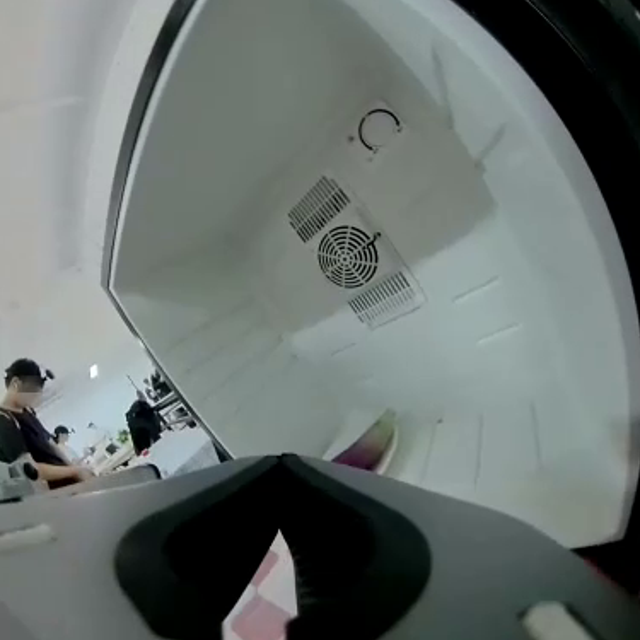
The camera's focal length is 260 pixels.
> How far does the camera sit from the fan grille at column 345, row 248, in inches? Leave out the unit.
13
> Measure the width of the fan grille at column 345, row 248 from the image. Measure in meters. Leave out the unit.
0.08
